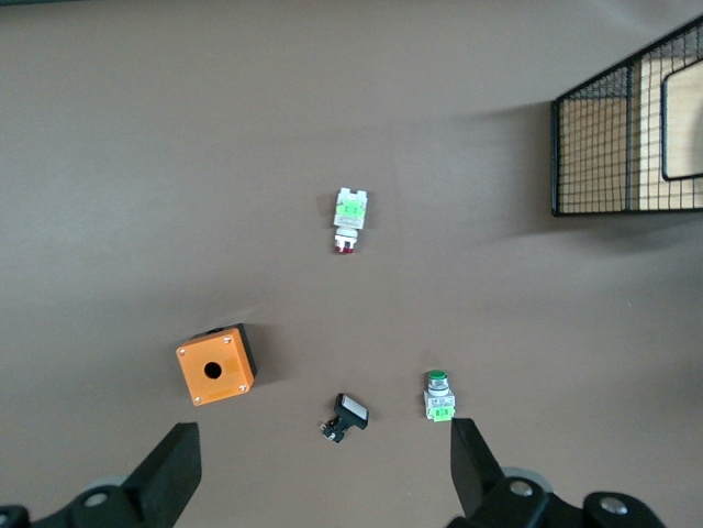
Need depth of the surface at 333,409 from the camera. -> 60 cm
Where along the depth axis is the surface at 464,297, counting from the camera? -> 59 cm
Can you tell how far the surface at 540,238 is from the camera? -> 59 cm
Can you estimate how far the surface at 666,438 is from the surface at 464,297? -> 38 cm
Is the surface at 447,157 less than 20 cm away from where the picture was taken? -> no
